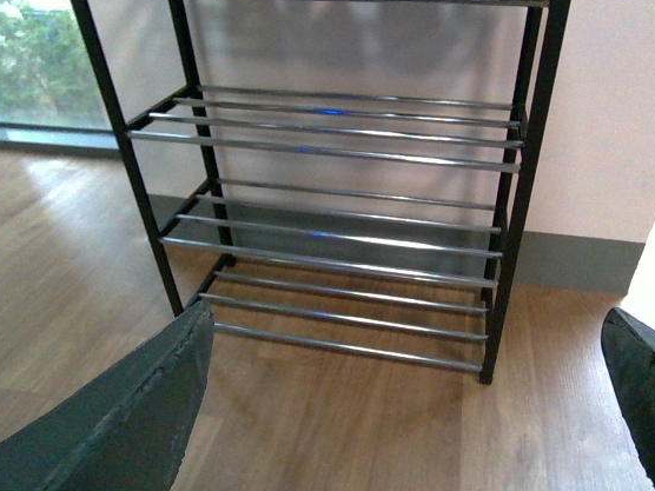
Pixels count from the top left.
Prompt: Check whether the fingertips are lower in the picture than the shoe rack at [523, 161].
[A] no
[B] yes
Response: [B]

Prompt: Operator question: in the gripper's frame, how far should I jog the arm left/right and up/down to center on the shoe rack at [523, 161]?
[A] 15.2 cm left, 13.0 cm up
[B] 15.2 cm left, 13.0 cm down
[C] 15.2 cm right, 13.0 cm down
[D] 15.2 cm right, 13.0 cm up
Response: [C]

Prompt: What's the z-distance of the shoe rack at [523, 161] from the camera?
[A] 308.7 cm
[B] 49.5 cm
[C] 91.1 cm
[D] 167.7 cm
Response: [B]

